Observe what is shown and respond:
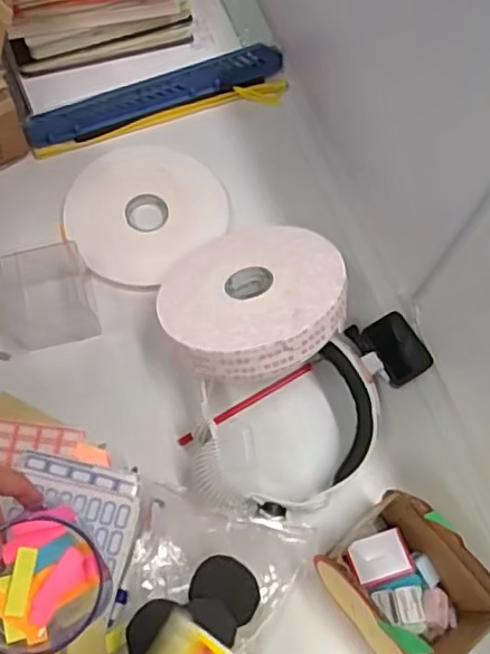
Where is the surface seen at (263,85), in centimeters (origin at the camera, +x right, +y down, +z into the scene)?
(2.3, -29.9, 82.3)

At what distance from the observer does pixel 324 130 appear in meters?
0.824

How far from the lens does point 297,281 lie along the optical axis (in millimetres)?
629

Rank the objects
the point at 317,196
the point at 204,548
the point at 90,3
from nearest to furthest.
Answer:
the point at 204,548 < the point at 90,3 < the point at 317,196

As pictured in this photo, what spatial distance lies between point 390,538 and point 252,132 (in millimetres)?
504

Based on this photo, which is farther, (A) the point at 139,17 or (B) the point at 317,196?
(B) the point at 317,196

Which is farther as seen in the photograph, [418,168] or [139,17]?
[418,168]

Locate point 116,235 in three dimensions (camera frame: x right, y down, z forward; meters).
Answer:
(-0.142, -0.102, 0.748)

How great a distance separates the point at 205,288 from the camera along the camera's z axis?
2.161 feet

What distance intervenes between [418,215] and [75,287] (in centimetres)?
40.8

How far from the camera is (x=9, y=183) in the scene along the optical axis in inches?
31.24

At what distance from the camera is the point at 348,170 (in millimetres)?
826

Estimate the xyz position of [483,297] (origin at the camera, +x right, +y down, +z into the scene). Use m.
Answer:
(0.222, -0.027, 0.622)

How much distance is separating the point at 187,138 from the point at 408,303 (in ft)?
1.113

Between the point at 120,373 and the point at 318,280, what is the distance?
237 millimetres

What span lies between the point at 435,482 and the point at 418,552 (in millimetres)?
91

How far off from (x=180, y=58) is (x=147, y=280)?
28.1 centimetres

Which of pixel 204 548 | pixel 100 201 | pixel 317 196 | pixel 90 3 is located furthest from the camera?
pixel 317 196

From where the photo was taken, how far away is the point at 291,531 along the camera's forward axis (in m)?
0.607

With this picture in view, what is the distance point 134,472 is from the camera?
0.665m

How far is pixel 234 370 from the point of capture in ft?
1.989

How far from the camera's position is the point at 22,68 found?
2.427 ft
